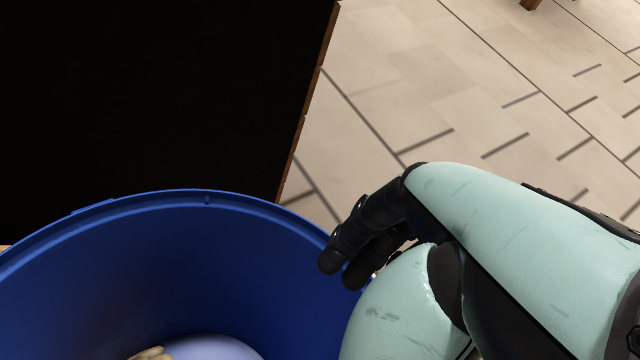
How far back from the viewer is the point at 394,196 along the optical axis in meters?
0.15

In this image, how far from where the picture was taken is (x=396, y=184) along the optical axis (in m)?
0.15

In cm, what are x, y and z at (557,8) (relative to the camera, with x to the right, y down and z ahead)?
(152.4, -110.0, 242.0)

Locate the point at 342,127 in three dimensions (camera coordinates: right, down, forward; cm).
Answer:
(7.8, -18.3, 131.4)

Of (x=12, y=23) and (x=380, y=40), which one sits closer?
(x=12, y=23)

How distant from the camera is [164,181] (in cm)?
65.5

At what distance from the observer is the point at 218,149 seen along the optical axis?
0.67m

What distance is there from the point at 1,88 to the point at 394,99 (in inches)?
50.14

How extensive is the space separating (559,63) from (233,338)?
2214 millimetres

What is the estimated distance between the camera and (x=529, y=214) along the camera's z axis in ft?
0.25

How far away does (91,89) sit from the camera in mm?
438

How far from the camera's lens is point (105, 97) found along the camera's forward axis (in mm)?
457

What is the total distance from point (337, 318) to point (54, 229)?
20.7 centimetres

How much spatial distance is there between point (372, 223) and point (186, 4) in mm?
376

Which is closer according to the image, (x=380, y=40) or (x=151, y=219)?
(x=151, y=219)

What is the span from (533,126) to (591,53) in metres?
0.99

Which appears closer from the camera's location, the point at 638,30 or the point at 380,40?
the point at 380,40

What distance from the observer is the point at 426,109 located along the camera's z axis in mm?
1490

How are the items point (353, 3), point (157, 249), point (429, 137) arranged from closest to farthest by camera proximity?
point (157, 249)
point (429, 137)
point (353, 3)

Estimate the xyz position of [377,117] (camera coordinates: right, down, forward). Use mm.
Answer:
(212, -230, 1390)

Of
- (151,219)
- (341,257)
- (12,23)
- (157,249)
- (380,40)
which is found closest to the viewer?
(341,257)

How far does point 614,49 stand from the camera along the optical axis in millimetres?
2279

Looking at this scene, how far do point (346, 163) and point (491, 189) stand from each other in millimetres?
1135
